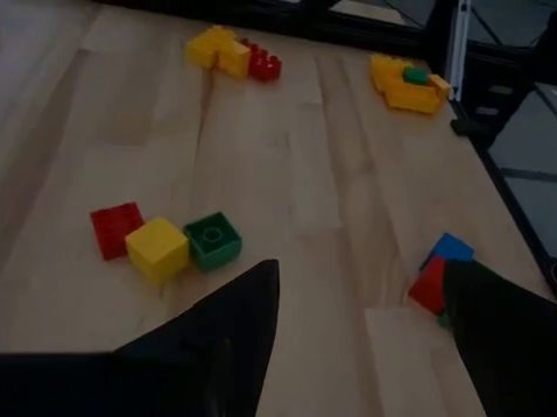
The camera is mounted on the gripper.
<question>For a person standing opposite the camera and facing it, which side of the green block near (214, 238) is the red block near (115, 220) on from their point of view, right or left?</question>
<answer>right</answer>
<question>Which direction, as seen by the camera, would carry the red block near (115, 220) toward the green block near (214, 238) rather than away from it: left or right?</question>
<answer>right</answer>
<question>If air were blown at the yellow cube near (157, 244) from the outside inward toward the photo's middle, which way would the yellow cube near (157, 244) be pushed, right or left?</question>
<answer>right</answer>
